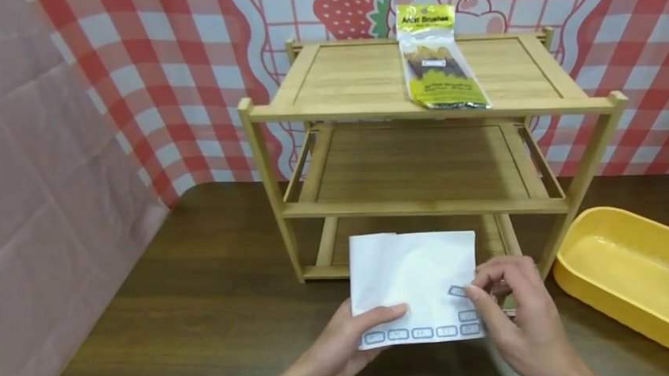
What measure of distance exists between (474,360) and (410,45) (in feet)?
1.430

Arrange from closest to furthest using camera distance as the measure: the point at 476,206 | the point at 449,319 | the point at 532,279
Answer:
the point at 532,279
the point at 449,319
the point at 476,206

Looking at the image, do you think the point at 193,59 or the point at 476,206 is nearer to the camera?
the point at 476,206

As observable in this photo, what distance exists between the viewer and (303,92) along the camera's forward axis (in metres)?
0.403

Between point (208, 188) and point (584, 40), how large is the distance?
0.688 metres

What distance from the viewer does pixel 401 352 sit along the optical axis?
46.2 centimetres

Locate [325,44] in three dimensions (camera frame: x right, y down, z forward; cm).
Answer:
(-1.1, -21.1, 52.4)

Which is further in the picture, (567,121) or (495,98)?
(567,121)

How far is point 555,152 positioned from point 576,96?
317mm

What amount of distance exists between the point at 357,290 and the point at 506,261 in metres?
0.150

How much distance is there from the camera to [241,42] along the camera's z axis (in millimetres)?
556

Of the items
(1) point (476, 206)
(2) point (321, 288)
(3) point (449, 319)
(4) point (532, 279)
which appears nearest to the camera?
(4) point (532, 279)

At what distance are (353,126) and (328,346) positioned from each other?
38.4 centimetres

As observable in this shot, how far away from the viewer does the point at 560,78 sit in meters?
0.370

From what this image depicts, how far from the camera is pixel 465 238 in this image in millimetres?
383

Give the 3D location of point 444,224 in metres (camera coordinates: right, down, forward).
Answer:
(0.178, 0.065, 0.605)

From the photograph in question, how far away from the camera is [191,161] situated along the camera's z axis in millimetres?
746

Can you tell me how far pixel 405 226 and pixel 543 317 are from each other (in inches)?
12.42

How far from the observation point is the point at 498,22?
1.587 ft

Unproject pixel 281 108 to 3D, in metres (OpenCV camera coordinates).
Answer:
(-0.048, -0.082, 0.374)

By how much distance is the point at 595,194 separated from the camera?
0.658 meters

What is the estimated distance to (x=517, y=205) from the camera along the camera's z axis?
42.8 cm
